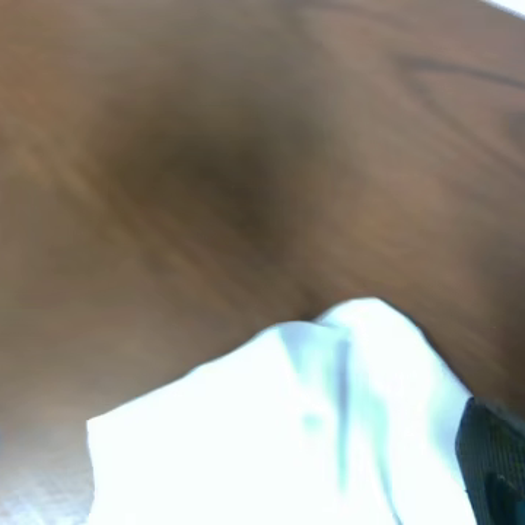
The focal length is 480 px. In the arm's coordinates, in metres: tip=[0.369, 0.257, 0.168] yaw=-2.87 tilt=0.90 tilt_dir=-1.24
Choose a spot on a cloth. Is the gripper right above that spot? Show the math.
Cloth: pixel (298, 435)
Spot straight below the gripper: (249, 474)
Gap right in the picture ≈ 0.027 m
Gap up in the picture ≈ 0.019 m
Picture right, in the arm's axes = (cos(yaw), sin(yaw)) = (cos(-2.87), sin(-2.87)) = (-0.963, -0.268)
Picture up, in the arm's axes = (-sin(yaw), cos(yaw)) = (0.268, -0.963)
Move = gap right * picture right + gap up * picture up = 0.027 * (-0.963, -0.268) + 0.019 * (0.268, -0.963) = (-0.021, -0.026) m
Goal = tip + move = (0.369, 0.257) + (-0.021, -0.026) = (0.348, 0.231) m
Distance to move = sqrt((-0.021)^2 + (-0.026)^2) = 0.033 m
Lined up (within 0.02 m)? 0.033 >= 0.02, so no
